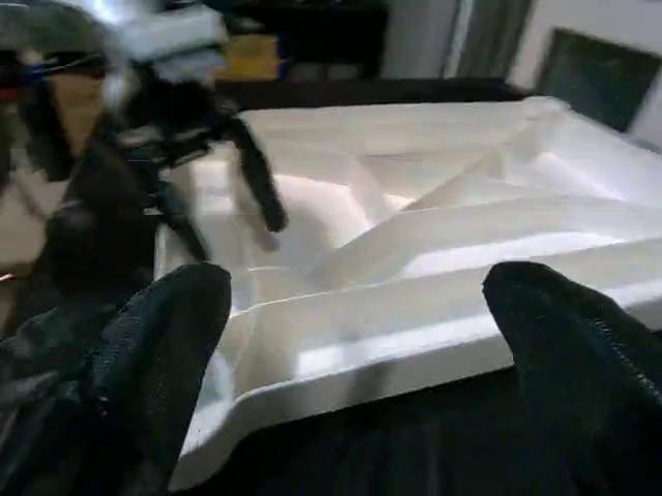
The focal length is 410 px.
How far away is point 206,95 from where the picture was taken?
28.0cm

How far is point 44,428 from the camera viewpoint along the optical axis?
0.057m

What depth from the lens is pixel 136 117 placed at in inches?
10.39

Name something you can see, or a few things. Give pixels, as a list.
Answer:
- tabletop (414, 439)

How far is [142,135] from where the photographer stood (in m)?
0.266

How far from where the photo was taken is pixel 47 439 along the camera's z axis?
2.21 inches
